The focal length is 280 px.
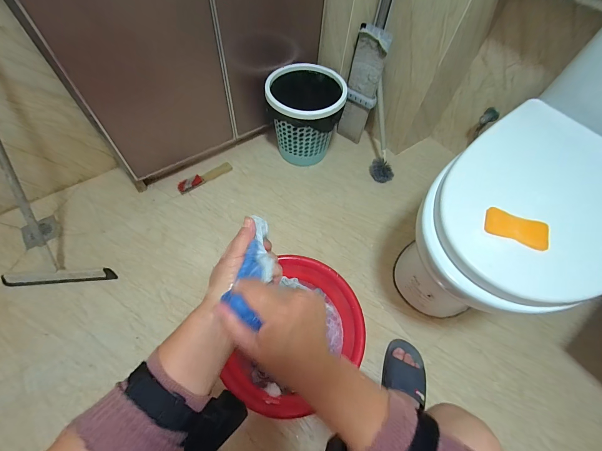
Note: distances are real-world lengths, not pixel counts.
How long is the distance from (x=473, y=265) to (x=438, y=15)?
68.7 centimetres

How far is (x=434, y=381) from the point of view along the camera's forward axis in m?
0.73

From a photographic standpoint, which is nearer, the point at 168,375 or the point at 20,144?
the point at 168,375

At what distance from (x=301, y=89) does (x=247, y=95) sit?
0.21 m

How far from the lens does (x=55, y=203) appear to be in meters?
0.95

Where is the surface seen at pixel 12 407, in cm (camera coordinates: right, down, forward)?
(-72.2, 45.5, 69.6)

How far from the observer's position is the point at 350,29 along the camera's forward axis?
0.89 m

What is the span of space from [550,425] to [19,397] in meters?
1.34

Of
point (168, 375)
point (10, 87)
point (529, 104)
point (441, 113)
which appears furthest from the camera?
point (441, 113)

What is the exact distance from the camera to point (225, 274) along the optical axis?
12.69 inches

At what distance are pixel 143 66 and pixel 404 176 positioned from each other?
93.4 centimetres

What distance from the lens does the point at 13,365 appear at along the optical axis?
2.341 ft

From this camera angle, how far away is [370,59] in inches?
35.88

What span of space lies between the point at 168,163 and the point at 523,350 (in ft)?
4.11

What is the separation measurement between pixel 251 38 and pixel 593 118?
1.02 meters

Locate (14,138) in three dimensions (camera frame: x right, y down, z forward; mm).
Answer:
(-822, -249, 799)

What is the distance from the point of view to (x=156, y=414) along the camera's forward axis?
0.25 metres

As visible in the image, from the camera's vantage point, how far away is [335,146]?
113.9 centimetres

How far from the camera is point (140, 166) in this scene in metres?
0.92

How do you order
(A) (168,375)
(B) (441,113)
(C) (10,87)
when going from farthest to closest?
(B) (441,113)
(C) (10,87)
(A) (168,375)

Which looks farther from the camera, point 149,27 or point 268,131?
point 268,131

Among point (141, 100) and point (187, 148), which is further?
point (187, 148)

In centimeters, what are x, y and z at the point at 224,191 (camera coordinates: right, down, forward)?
(-27.5, -12.3, 100.5)
